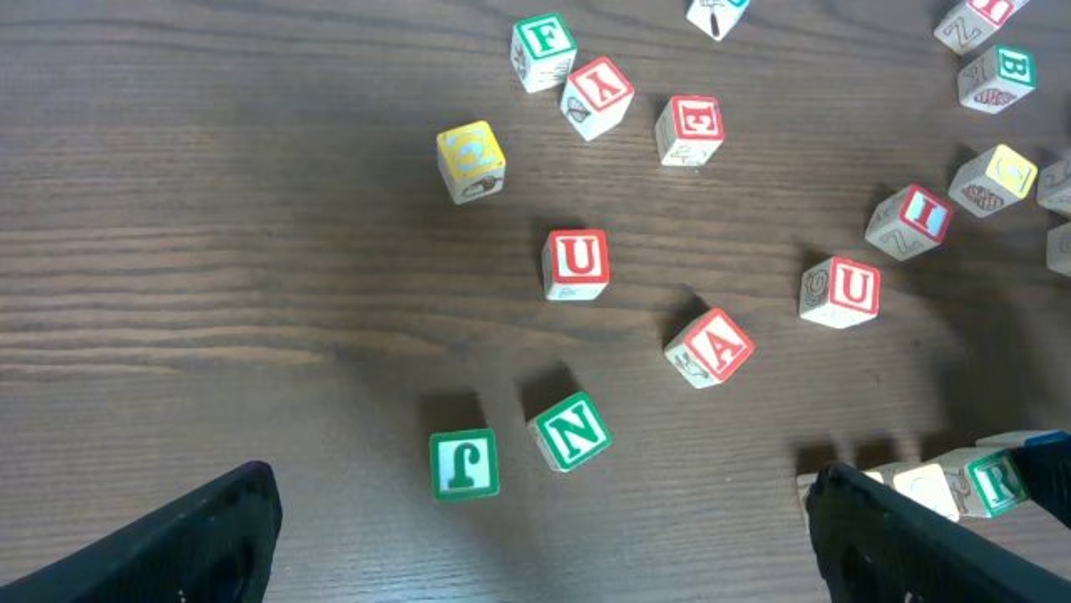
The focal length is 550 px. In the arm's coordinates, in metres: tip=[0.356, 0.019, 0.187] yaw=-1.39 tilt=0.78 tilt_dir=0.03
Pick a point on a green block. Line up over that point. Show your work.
Green block: at (462, 449)
Spot straight below the gripper: (483, 485)
Error right in the image ≈ -0.010 m
Error up in the image ≈ 0.016 m
Image right, in the arm's axes = (cos(yaw), sin(yaw)) = (cos(-1.39), sin(-1.39)) = (0.180, -0.984)
Image up, in the arm's axes = (-sin(yaw), cos(yaw)) = (0.984, 0.180)
Move = error right * image right + error up * image up = -0.010 * (0.180, -0.984) + 0.016 * (0.984, 0.180) = (0.014, 0.013) m
New position = tip + move = (0.356, 0.019) + (0.014, 0.013) = (0.370, 0.032) m
Distance to move = sqrt(0.014^2 + 0.013^2) = 0.019 m
Already lined up (within 0.02 m)? 0.019 < 0.02, so yes
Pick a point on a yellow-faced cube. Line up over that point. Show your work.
Yellow-faced cube: at (471, 151)
Spot straight below the gripper: (483, 485)
Error right in the image ≈ -0.013 m
Error up in the image ≈ 0.172 m
Image right, in the arm's axes = (cos(yaw), sin(yaw)) = (cos(-1.39), sin(-1.39)) = (0.180, -0.984)
Image up, in the arm's axes = (-sin(yaw), cos(yaw)) = (0.984, 0.180)
Move = error right * image right + error up * image up = -0.013 * (0.180, -0.984) + 0.172 * (0.984, 0.180) = (0.167, 0.044) m
New position = tip + move = (0.356, 0.019) + (0.167, 0.044) = (0.523, 0.063) m
Distance to move = sqrt(0.167^2 + 0.044^2) = 0.173 m
Already lined up (within 0.02 m)? 0.173 >= 0.02, so no
